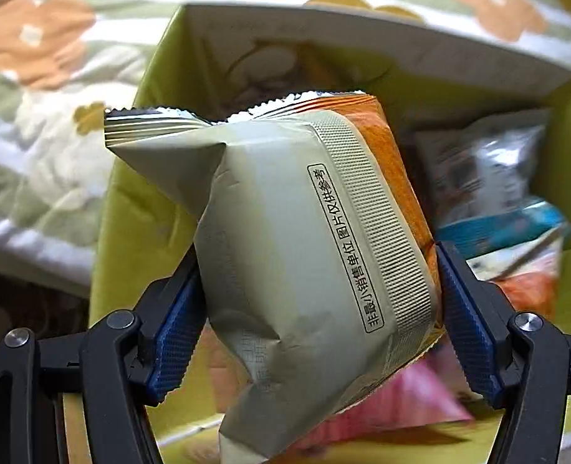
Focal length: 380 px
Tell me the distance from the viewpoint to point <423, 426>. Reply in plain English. Its depth is about 0.173 m.
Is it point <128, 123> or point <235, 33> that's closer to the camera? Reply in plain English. That would be point <128, 123>.
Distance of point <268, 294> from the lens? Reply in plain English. The depth is 0.081 m.
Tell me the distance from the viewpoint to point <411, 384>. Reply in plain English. Estimated at 0.171 m.
